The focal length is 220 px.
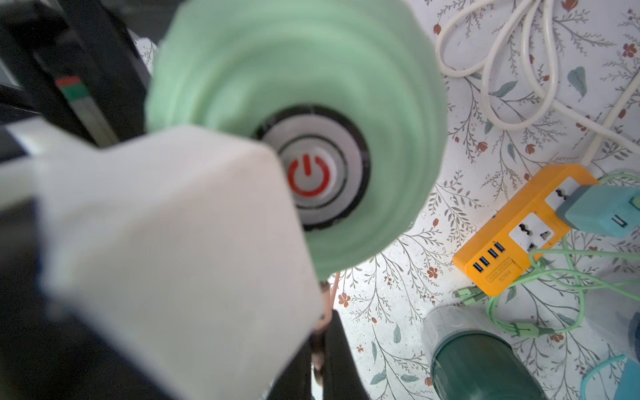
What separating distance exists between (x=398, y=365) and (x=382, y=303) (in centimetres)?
8.6

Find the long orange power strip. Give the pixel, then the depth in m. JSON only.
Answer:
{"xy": [512, 238], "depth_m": 0.252}

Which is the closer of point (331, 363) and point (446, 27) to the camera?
point (331, 363)

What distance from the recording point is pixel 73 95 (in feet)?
0.212

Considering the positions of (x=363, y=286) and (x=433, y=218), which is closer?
(x=433, y=218)

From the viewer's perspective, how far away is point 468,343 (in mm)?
228

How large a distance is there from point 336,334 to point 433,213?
0.259 meters

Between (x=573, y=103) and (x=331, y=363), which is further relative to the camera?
(x=573, y=103)

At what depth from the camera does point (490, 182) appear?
278 millimetres

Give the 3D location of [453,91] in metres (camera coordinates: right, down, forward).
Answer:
(0.168, -0.120, 0.276)

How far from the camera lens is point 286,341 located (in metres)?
0.032

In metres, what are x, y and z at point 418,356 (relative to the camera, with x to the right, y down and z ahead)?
(0.141, 0.208, 0.311)

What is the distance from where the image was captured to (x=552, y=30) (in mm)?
257

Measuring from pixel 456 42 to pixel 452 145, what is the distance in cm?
11.5

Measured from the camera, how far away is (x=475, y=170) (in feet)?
0.918

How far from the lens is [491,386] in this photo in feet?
0.657

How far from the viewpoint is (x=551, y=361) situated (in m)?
0.285

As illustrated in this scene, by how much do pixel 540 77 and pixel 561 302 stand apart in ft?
0.842

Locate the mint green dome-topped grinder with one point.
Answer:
(304, 79)

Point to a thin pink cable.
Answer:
(335,284)
